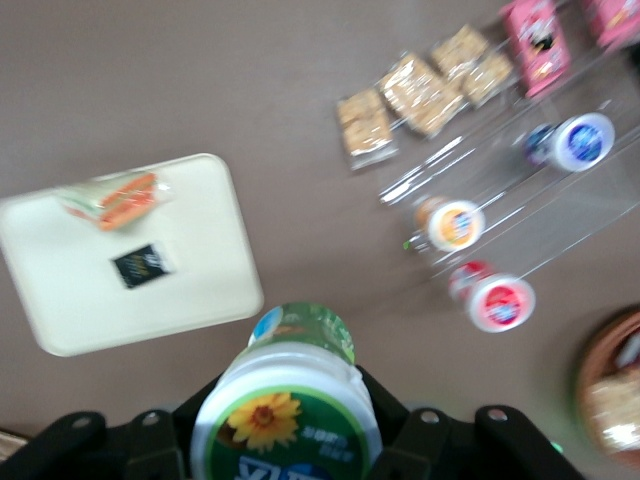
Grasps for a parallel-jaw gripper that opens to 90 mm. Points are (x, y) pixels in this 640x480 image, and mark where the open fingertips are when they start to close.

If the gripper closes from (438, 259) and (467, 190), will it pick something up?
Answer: Yes

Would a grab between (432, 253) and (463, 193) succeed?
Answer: Yes

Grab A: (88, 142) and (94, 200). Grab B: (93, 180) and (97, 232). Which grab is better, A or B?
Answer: B

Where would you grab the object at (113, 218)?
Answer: [[96, 179], [102, 234]]

